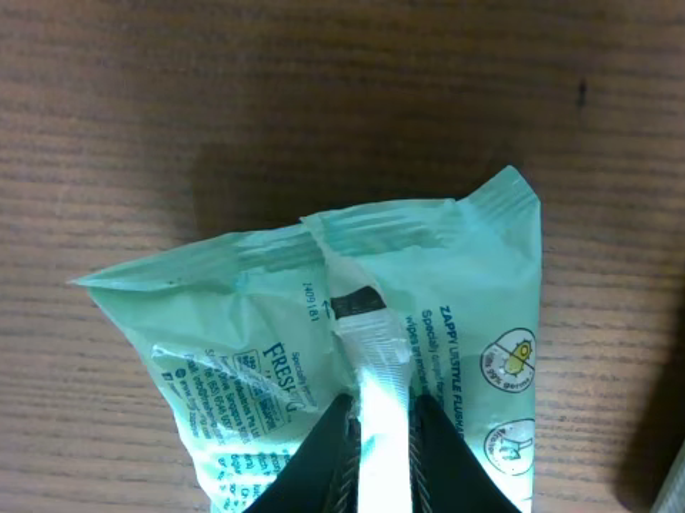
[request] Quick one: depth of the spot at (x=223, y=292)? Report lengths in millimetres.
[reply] 90
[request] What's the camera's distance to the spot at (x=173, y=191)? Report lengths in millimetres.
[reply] 101
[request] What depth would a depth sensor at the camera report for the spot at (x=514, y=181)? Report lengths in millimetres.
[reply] 89
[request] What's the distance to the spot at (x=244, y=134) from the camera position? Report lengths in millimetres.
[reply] 96
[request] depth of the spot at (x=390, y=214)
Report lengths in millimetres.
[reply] 89
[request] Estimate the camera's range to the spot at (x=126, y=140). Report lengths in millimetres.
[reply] 98
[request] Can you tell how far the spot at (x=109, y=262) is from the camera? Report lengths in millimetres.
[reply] 108
